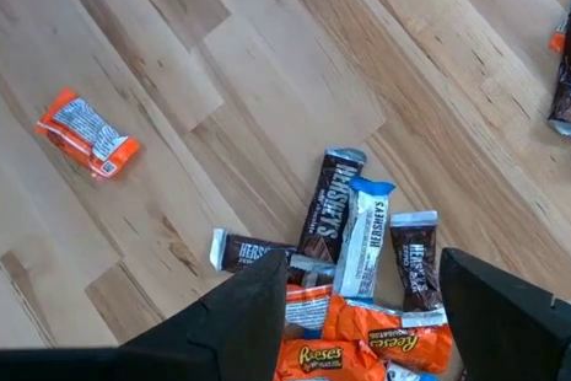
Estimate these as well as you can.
The orange wrapper at <415, 345> appears at a camera distance of 25.9cm.
Depth aside, aligning with the orange wrapper at <415, 345> needs a move of 4.4cm to the right and 12.5cm down.
